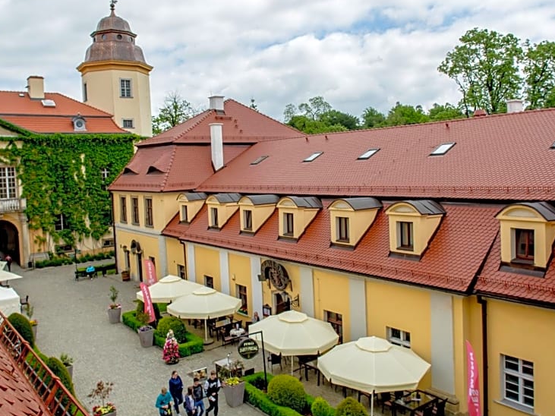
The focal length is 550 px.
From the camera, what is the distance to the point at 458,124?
1996 centimetres

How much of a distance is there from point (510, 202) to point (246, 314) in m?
11.6

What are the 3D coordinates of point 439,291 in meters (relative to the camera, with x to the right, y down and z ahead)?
(4.16, 2.14, 14.31)

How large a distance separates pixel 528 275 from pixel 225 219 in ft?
45.4

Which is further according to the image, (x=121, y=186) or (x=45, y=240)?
(x=45, y=240)

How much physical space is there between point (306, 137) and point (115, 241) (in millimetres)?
14717

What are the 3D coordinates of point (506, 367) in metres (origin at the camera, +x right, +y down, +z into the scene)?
(5.69, 3.95, 13.79)

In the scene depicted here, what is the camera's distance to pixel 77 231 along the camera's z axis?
39983 millimetres

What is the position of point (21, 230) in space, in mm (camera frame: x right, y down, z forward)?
(-17577, 1539, 37641)

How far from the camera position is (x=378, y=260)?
650 inches

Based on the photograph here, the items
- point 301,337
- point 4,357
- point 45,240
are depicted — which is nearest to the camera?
point 4,357

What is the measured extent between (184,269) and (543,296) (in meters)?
18.1

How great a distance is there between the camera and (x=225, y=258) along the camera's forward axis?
23436 mm

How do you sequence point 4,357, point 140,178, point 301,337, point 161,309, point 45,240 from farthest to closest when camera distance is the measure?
point 45,240
point 140,178
point 161,309
point 301,337
point 4,357

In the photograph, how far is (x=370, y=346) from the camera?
1434 centimetres

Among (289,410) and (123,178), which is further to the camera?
(123,178)

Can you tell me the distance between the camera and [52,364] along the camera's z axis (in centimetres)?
1484

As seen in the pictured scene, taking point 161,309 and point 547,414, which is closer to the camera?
point 547,414

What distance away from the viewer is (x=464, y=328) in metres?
14.0

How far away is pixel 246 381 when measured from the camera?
1643cm

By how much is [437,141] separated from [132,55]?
31.8 meters

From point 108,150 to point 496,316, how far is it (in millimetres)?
33363

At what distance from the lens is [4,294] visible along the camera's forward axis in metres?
22.6
